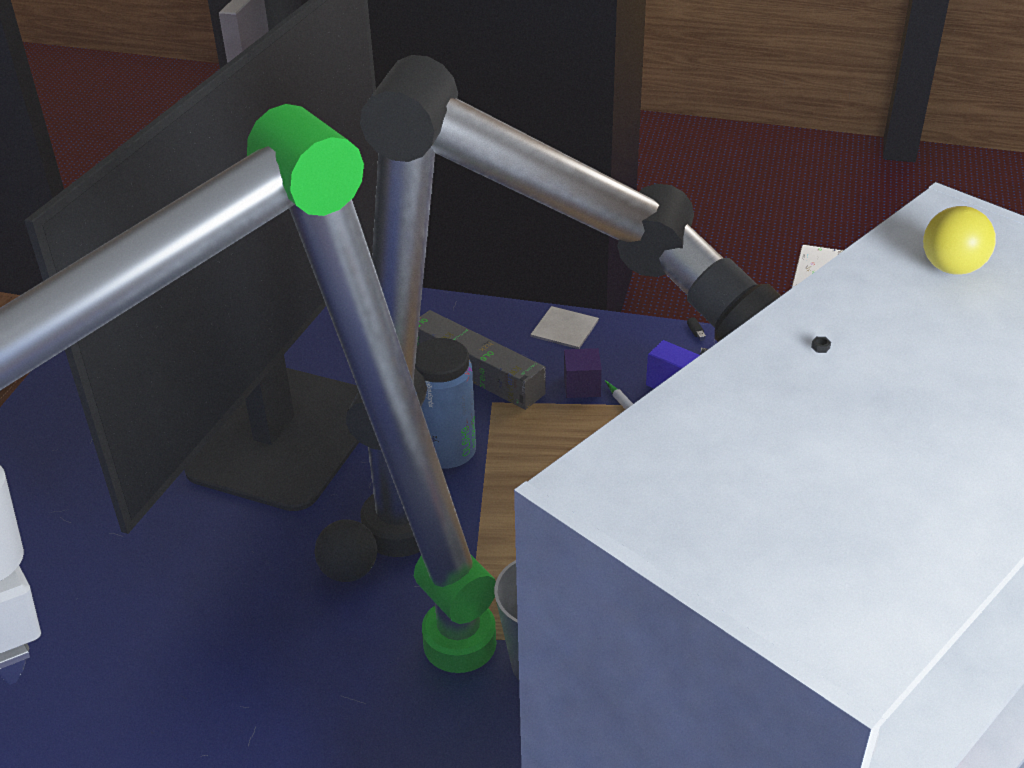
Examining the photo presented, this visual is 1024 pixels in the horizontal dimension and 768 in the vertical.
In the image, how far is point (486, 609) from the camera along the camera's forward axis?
3.961ft

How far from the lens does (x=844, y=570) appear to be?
1.993ft

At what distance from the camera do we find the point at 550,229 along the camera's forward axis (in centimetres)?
269.1

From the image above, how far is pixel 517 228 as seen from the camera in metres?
2.710

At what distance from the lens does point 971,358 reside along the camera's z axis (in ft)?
2.401

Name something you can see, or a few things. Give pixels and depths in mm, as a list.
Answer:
- tile (565,327): 1669 mm
- ball (345,550): 1294 mm

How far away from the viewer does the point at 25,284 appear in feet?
9.650

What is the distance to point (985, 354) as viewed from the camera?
735 mm

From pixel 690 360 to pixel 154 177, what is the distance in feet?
2.250

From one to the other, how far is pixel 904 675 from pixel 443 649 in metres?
0.716

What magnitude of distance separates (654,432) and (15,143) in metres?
2.360

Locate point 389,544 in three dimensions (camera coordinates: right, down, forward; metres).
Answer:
(-0.131, 0.172, 1.345)

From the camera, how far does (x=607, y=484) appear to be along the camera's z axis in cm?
65.7

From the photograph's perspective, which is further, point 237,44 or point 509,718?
point 237,44

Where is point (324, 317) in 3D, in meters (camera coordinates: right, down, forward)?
(-0.254, -0.090, 1.704)

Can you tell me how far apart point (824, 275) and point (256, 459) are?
2.792ft

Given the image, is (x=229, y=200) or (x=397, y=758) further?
(x=397, y=758)

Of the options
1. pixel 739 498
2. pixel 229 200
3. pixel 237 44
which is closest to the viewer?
pixel 739 498
